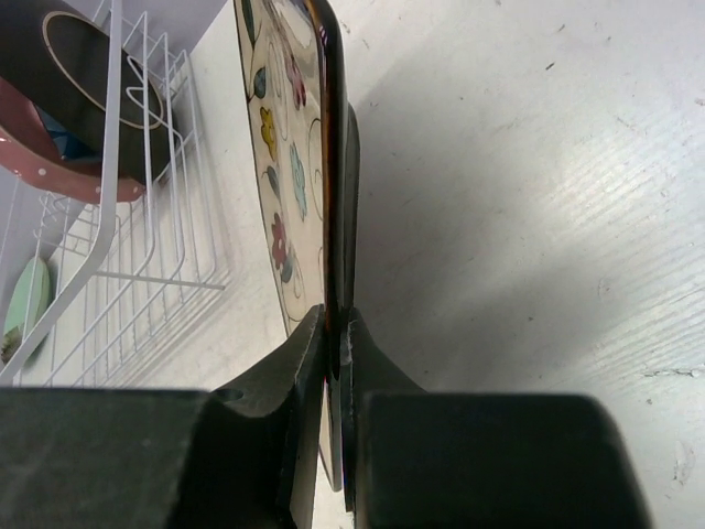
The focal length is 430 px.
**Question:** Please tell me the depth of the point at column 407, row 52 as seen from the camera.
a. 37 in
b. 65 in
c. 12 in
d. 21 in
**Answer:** c

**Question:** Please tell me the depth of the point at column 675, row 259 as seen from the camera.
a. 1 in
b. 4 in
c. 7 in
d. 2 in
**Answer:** c

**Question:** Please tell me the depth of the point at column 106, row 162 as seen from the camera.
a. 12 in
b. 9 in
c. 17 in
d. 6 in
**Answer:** a

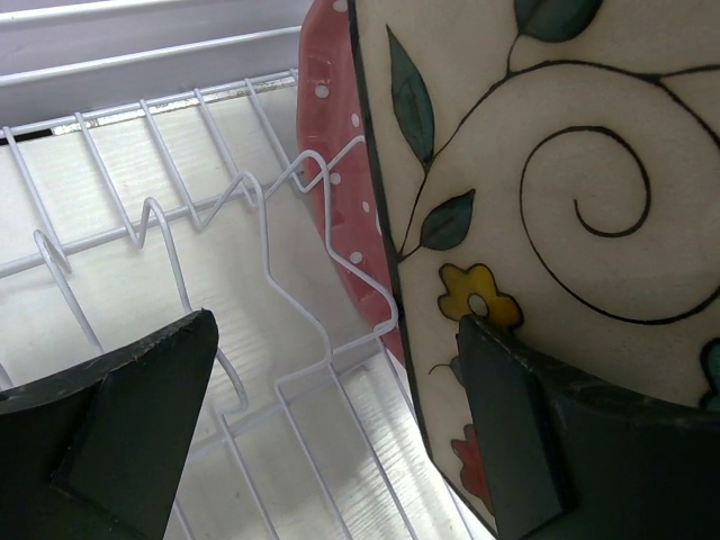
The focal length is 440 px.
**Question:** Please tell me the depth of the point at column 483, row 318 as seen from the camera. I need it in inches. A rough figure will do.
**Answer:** 5 in.

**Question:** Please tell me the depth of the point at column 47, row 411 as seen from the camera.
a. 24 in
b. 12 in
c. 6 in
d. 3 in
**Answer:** d

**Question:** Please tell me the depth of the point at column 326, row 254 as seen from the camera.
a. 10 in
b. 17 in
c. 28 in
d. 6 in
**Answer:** a

